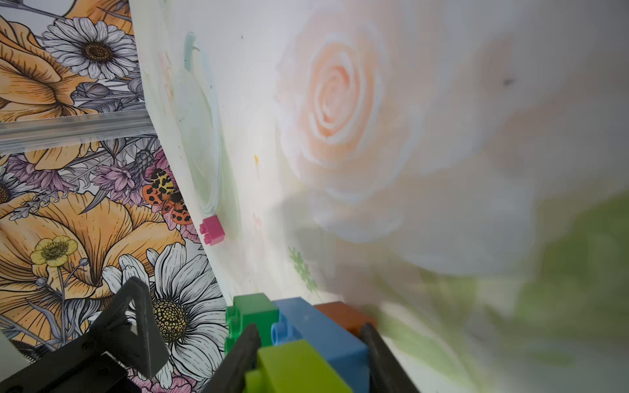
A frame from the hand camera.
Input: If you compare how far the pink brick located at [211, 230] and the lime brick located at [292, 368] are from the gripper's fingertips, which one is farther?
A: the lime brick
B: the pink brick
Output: B
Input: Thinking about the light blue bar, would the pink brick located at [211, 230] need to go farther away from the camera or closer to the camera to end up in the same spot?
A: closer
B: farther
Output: A
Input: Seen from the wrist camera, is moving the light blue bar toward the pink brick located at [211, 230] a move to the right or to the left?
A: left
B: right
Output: A
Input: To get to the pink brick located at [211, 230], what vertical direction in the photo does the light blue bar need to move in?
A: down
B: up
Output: B
